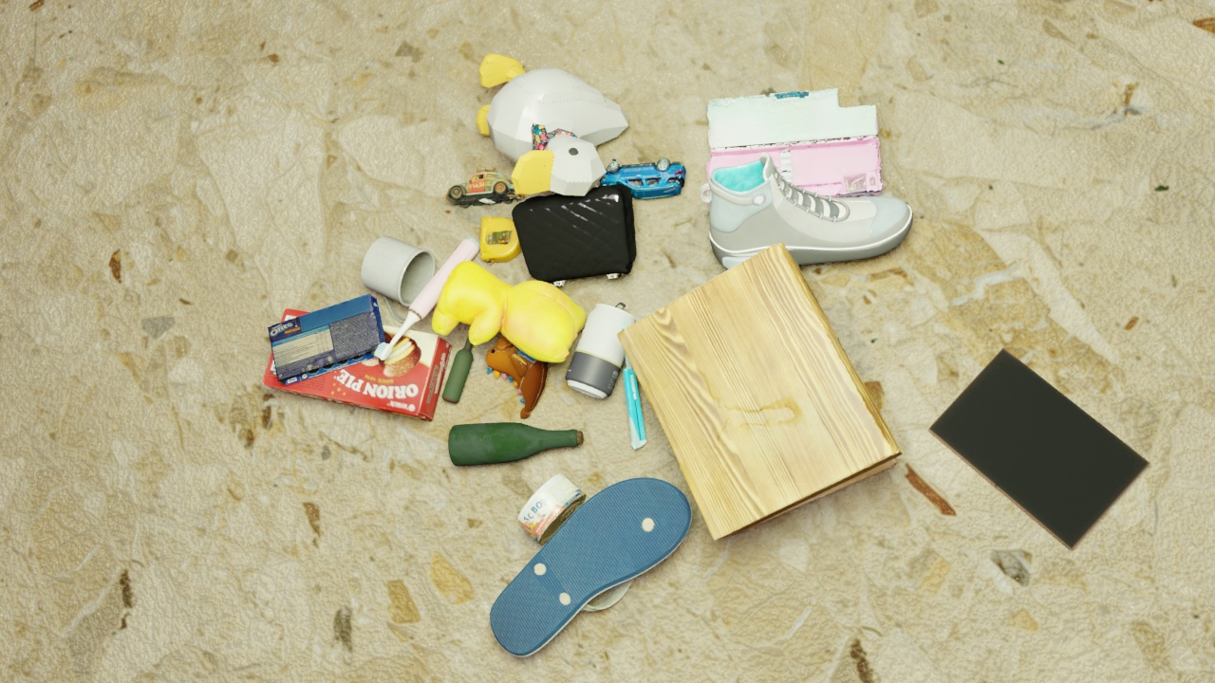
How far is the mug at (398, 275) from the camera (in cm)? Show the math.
Opposite edges: (366, 252), (429, 281)
Physical size parallel to the image plane ~ 9.7 cm
Apparent size = sqrt((429 - 366)**2 + (281 - 252)**2) = 69 px
Focal length ~ 870 px
Depth = focal length * physical size / apparent size = 870 * 9.7 / 69 = 122.3 cm
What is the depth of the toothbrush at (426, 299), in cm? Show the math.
Opposite edges: (474, 239), (378, 360)
Physical size parallel to the image plane ~ 20.8 cm
Apparent size = sqrt((474 - 378)**2 + (360 - 239)**2) = 154 px
Depth = focal length * physical size / apparent size = 870 * 20.8 / 154 = 117.5 cm
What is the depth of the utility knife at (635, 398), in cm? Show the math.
Opposite edges: (628, 358), (639, 448)
Physical size parallel to the image plane ~ 11.7 cm
Apparent size = sqrt((639 - 628)**2 + (448 - 358)**2) = 91 px
Depth = focal length * physical size / apparent size = 870 * 11.7 / 91 = 111.9 cm
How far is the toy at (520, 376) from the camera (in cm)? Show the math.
Opposite edges: (485, 359), (541, 393)
Physical size parallel to the image plane ~ 8.9 cm
Apparent size = sqrt((541 - 485)**2 + (393 - 359)**2) = 66 px
Depth = focal length * physical size / apparent size = 870 * 8.9 / 66 = 117.3 cm
